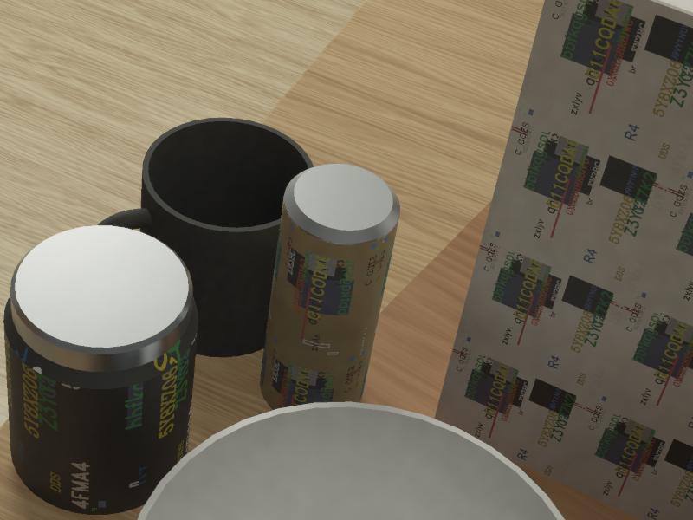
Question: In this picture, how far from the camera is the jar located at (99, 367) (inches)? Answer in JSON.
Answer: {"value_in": 23.7}

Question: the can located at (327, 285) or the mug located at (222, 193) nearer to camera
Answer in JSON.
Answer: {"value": "can"}

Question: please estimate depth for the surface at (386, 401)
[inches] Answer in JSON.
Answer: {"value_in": 29.3}

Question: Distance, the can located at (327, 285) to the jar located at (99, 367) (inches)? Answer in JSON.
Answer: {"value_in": 4.4}

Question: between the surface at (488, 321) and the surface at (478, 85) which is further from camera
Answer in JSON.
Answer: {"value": "surface at (478, 85)"}

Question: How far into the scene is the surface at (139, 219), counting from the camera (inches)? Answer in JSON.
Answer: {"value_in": 27.9}

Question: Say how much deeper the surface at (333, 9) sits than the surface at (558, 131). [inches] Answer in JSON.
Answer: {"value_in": 59.8}

